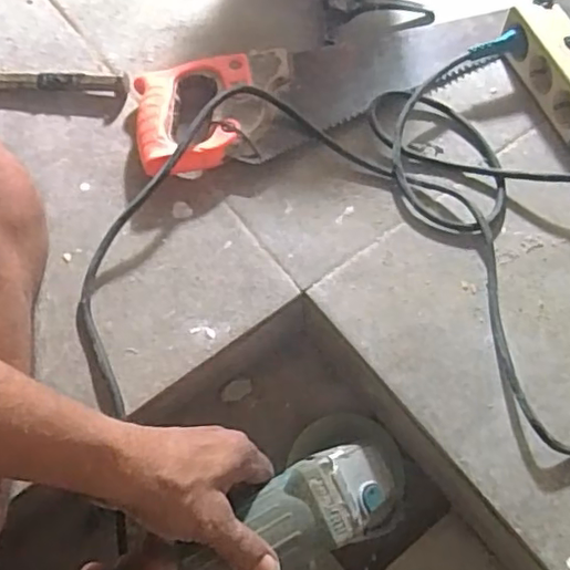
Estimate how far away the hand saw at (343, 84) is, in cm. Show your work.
Opposite edges: (136, 110), (499, 34)
Real size ≈ 35.7 cm
Size in pixels = sqrt((499 - 136)^2 + (110 - 34)^2) = 371 px
Focal length ≈ 650 px
Distance from the camera = focal length * real size / size in pixels = 650 * 35.7 / 371 = 62.5 cm
